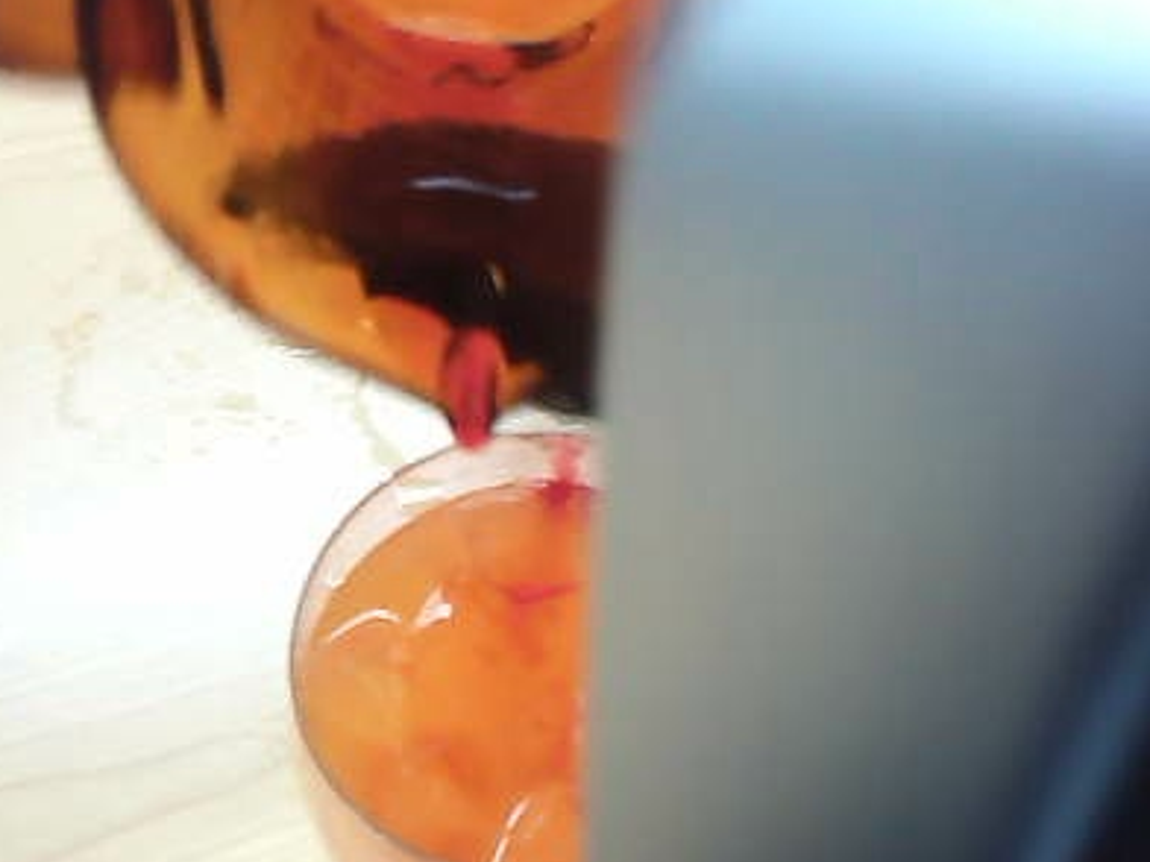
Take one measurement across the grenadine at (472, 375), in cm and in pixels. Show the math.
Actual size ~ 1.1 cm
Edge pixels: (465, 443), (478, 330)
Size in pixels = sqrt((478 - 465)**2 + (443 - 330)**2) = 114 px
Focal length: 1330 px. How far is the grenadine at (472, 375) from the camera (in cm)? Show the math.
Depth = focal length * actual size / size in pixels = 1330 * 1.1 / 114 = 12.8 cm
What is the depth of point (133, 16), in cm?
10.8
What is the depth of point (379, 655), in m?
0.187
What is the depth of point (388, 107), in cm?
11.8
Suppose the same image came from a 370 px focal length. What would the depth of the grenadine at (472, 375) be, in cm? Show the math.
Depth = focal length * actual size / size in pixels = 370 * 1.1 / 114 = 3.6 cm
